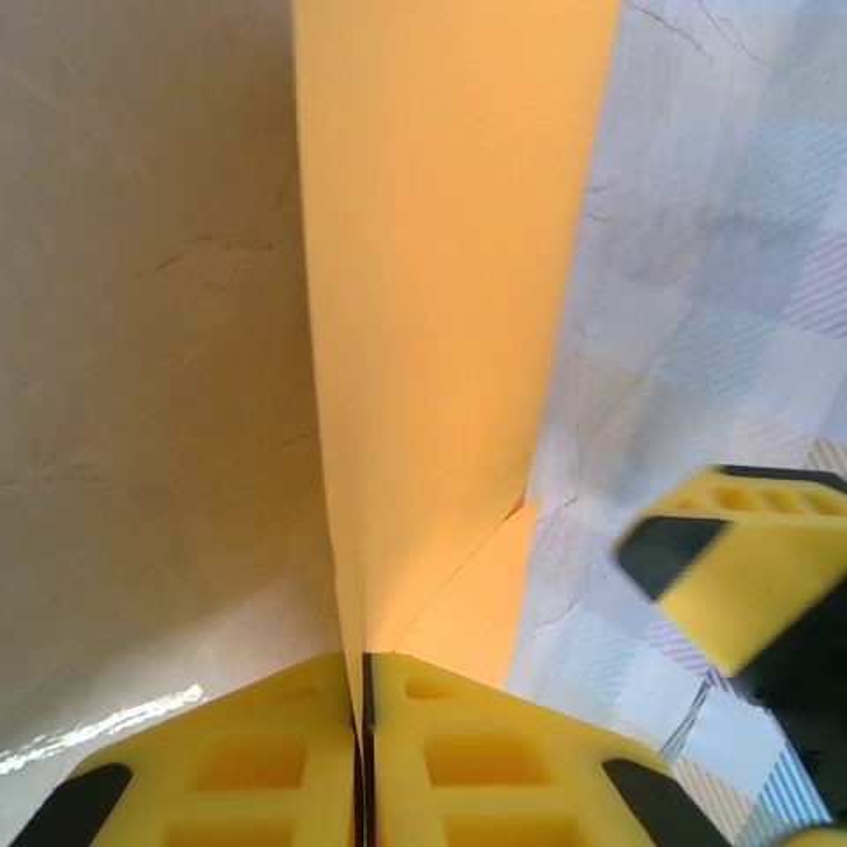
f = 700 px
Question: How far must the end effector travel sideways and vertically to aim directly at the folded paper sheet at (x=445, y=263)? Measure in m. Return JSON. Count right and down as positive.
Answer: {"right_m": 0.013, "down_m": -0.048}

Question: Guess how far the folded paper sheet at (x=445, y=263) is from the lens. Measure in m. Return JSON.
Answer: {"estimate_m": 0.107}

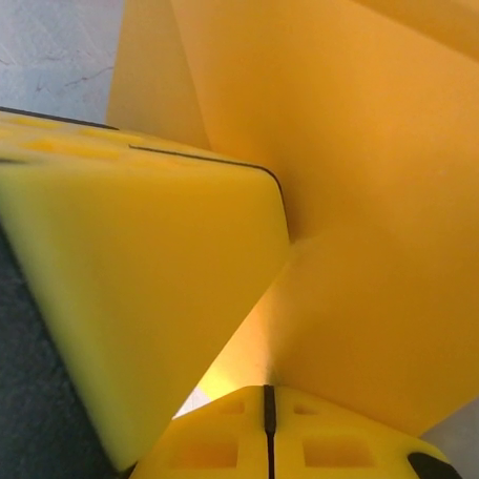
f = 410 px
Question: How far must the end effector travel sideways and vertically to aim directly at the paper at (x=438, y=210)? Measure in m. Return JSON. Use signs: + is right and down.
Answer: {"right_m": 0.024, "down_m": -0.052}

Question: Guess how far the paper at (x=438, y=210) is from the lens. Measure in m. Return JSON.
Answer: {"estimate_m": 0.059}

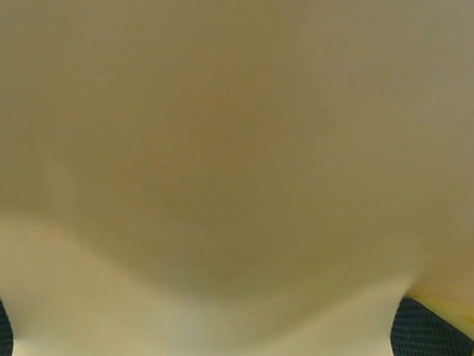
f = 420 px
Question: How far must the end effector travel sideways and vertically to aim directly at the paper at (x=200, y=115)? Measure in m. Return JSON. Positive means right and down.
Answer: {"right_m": -0.001, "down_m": -0.049}

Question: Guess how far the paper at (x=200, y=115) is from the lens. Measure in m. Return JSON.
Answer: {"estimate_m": 0.068}

